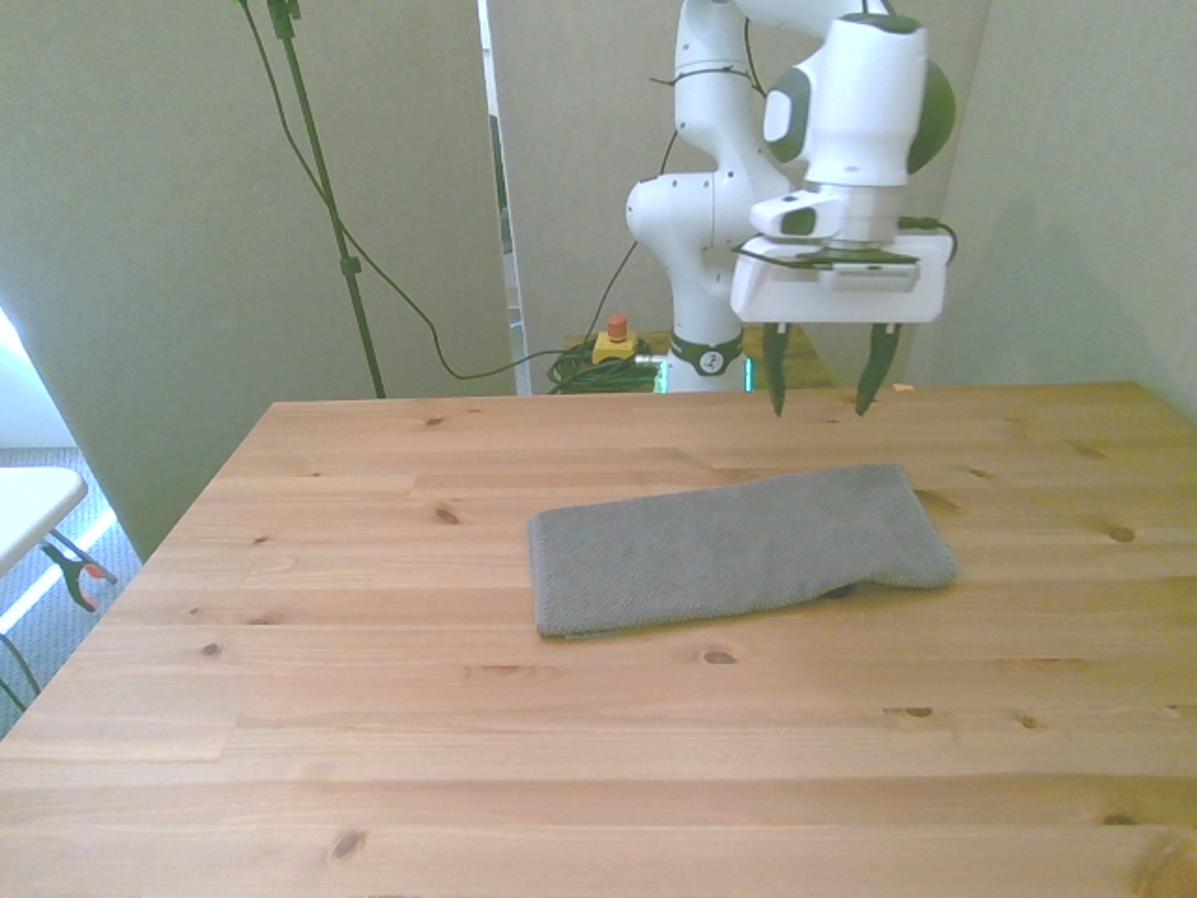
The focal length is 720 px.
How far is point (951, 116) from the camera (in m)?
0.681
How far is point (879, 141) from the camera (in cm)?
59.1
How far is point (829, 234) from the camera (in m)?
0.627
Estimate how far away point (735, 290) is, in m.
0.683
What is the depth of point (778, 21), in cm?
79.3
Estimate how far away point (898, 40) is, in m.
0.563
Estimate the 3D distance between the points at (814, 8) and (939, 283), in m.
0.337
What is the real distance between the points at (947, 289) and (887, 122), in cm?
17.4
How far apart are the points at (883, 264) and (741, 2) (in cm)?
35.5
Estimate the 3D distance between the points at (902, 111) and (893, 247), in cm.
11.8
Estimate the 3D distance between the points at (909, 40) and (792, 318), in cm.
23.6
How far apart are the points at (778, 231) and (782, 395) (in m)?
0.167
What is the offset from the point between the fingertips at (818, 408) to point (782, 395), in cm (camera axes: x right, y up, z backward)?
-4.2, 1.2, 2.2
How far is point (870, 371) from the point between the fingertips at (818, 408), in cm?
6.2
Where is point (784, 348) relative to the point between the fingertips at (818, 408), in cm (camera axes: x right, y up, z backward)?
-4.6, 5.5, 4.4
